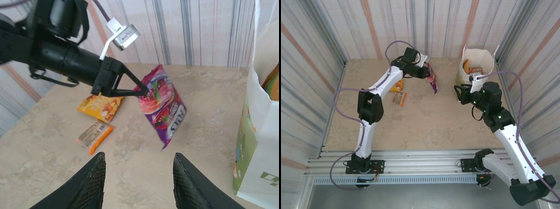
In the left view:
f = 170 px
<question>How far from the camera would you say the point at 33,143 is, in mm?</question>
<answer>584</answer>
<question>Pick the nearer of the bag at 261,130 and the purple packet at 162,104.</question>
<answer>bag</answer>
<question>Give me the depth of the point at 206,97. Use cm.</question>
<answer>50.7</answer>
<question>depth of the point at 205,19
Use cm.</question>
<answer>49.5</answer>
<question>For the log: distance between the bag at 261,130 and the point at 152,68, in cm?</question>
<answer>54.4</answer>
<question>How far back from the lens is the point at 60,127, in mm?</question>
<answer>600</answer>
